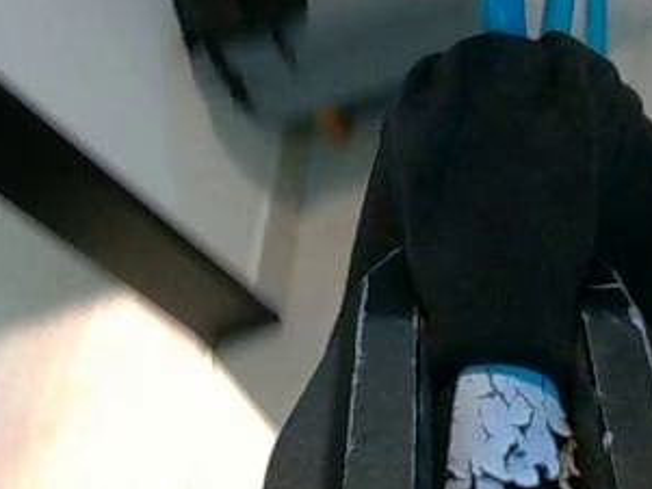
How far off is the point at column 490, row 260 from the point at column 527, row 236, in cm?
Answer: 0.5 centimetres
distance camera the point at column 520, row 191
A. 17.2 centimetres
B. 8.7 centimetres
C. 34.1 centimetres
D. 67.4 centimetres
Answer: B
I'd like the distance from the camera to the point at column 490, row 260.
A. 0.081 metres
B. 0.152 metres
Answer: A
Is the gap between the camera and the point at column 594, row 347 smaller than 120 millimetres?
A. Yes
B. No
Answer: A
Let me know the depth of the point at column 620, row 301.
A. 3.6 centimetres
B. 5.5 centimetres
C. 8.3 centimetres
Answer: C
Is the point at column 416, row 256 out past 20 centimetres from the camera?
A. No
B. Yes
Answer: A
